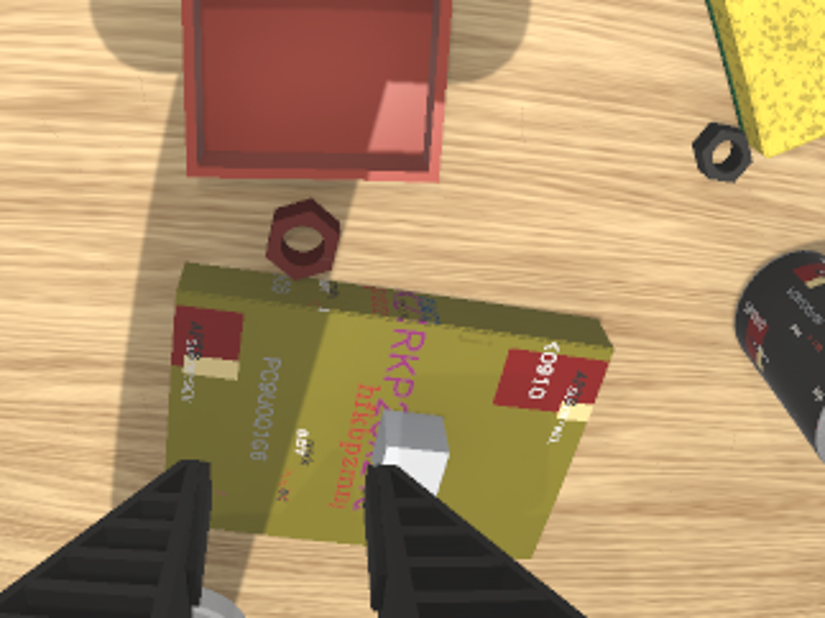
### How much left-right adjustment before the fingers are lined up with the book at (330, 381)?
Right by 1.5 cm.

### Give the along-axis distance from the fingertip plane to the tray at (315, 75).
Roughly 27.0 cm.

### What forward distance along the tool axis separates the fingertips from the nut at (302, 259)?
Roughly 26.2 cm.

